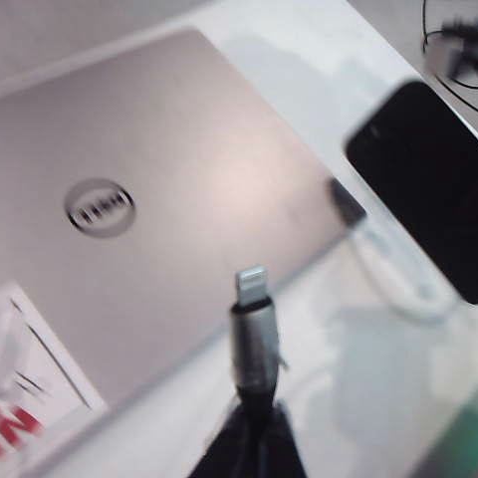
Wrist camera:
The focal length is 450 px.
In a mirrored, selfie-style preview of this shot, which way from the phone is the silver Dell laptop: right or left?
right
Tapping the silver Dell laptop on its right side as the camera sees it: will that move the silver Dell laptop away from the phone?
yes
